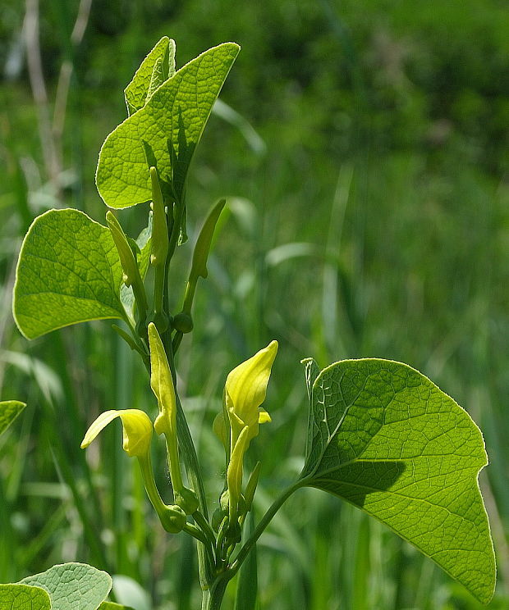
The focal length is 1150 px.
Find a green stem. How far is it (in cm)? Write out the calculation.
Position in the image: (191, 466)
Opposite edges: (167, 331), (208, 584)
Size in pixels = √((208 - 167)² + (584 - 331)²) = 256 px
True size ≈ 6.2 cm
Distance = focal length · true size / size in pixels = 1150 · 6.2 / 256 = 27.9 cm
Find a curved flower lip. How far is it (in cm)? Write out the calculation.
Position in the image: (250, 389)
Opposite edges: (237, 436), (271, 341)
Size in pixels = √((271 - 237)² + (436 - 341)²) = 101 px
True size ≈ 2.5 cm
Distance = focal length · true size / size in pixels = 1150 · 2.5 / 101 = 28.5 cm
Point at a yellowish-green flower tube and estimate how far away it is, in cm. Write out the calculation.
Position in the image: (167, 417)
Opposite edges: (151, 322), (189, 514)
Size in pixels = √((189 - 151)² + (514 - 322)²) = 196 px
True size ≈ 4.7 cm
Distance = focal length · true size / size in pixels = 1150 · 4.7 / 196 = 27.6 cm
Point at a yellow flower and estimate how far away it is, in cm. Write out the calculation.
Position in the image: (243, 415)
Opposite edges: (230, 518), (271, 341)
Size in pixels = √((271 - 230)² + (518 - 341)²) = 182 px
True size ≈ 4.5 cm
Distance = focal length · true size / size in pixels = 1150 · 4.5 / 182 = 28.4 cm
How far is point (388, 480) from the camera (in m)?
0.285
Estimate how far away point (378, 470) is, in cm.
28.5
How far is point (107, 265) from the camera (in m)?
0.301
